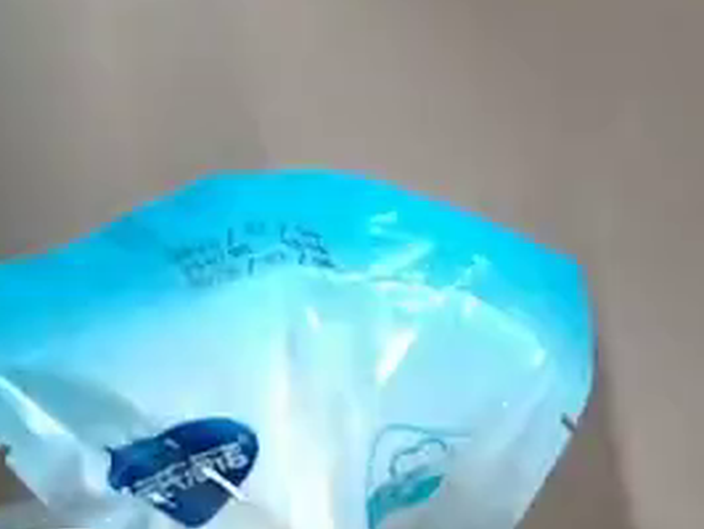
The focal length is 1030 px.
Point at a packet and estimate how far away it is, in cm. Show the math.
Location: (303, 384)
Opposite edges: (78, 522), (496, 225)
Size in pixels = sqrt((496 - 78)^2 + (522 - 225)^2) = 513 px
Real size: about 7.3 cm
Distance from the camera = focal length * real size / size in pixels = 1030 * 7.3 / 513 = 14.7 cm
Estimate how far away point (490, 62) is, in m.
0.37
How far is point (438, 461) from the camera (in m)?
0.14
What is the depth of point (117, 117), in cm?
41.1
